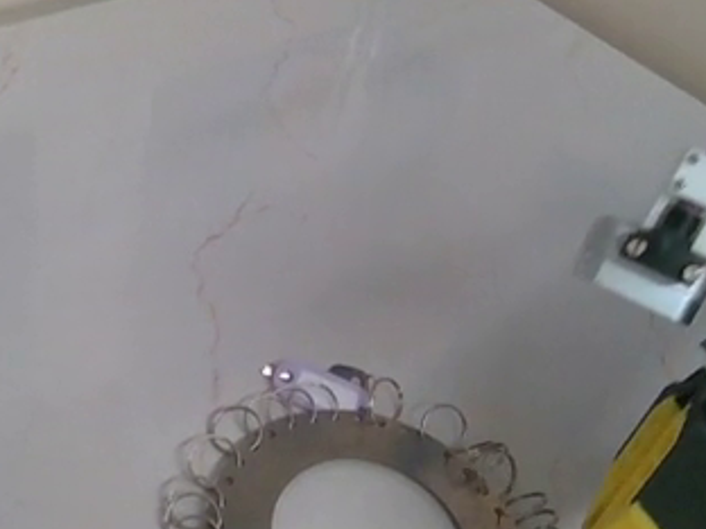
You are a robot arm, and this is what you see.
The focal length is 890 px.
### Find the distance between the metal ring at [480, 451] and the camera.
42.3 centimetres

